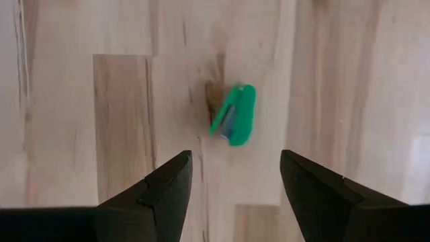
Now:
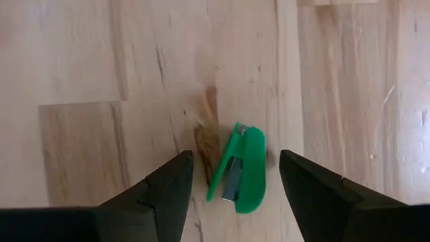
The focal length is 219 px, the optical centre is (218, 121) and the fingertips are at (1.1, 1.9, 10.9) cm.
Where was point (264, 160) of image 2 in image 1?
[254, 109]
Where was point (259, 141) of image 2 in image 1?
[252, 96]
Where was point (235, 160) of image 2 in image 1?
[232, 107]
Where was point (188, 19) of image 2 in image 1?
out of view
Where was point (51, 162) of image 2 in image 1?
[99, 101]
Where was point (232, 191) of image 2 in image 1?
[228, 130]
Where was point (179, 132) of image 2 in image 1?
[194, 86]
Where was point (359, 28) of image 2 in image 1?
[345, 16]
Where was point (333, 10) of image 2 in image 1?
[326, 0]
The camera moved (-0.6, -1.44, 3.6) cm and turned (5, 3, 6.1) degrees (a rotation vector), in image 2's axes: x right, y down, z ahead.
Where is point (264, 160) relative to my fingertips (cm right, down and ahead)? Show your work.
Same point in image 1: (254, 109)
Lens distortion: small
Corrected for the turn = (254, 109) rotated by (-5, -3, -6.1) degrees = (242, 125)
Parallax in y = 125 - 160 = -35 px
Pixels from centre = 125 - 121 = 4 px
Depth = (focal length * move down - pixels from centre * move ahead) / parallax = (219 * (-1.44) - 4 * 3.6) / (-35) = (-315.36 - 14.4) / (-35) = -329.76 / (-35) = 9.4 cm
Right of the camera = (x - centre x) * depth / focal length = (264 - 218) * 9.4 / 219 = 2.0 cm
Down from the camera = (y - centre y) * depth / focal length = (160 - 121) * 9.4 / 219 = 1.7 cm
From the fingertips = (right, down, depth) - fingertips = (2.0, 1.7, 9.4) - (1.1, 1.9, 10.9) = (0.9, -0.2, -1.5) cm
Between the fingers? yes
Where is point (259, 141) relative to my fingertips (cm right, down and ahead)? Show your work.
Same point in image 1: (252, 96)
Lens distortion: small
Corrected for the turn = (252, 96) rotated by (-5, -3, -6.1) degrees = (238, 112)
Parallax in y = 112 - 141 = -29 px
Pixels from centre = 112 - 121 = -9 px
Depth = (focal length * move down - pixels from centre * move ahead) / parallax = (219 * (-1.44) - (-9) * 3.6) / (-29) = (-315.36 - (-32.4)) / (-29) = -282.96 / (-29) = 9.8 cm
Right of the camera = (x - centre x) * depth / focal length = (259 - 218) * 9.8 / 219 = 1.8 cm
Down from the camera = (y - centre y) * depth / focal length = (141 - 121) * 9.8 / 219 = 0.9 cm
From the fingertips = (right, down, depth) - fingertips = (1.8, 0.9, 9.8) - (1.1, 1.9, 10.9) = (0.7, -1.0, -1.1) cm
Between the fingers? maybe
